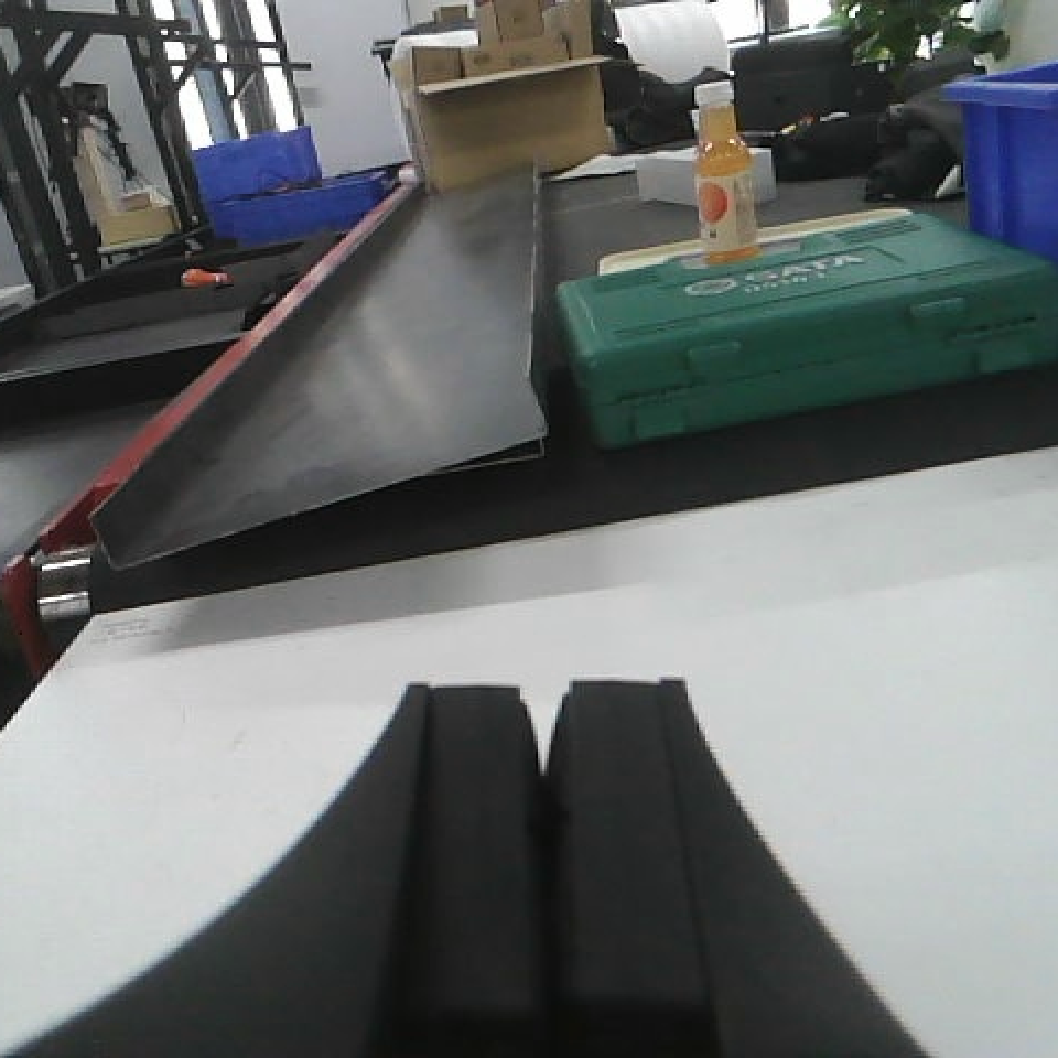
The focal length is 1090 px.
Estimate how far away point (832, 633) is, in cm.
57.8
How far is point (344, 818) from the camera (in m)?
0.10
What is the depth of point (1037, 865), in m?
0.40
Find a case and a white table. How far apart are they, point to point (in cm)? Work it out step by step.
Case: pixel (810, 320), depth ≈ 76.0 cm
White table: pixel (966, 640), depth ≈ 55.0 cm
Gap in the image plane ≈ 19.4 cm
Depth gap = 76.0 - 55.0 = 21.0 cm
Distance = sqrt(gap in the image plane^2 + depth gap^2) = sqrt(19.4^2 + 21.0^2) = 28.6 cm
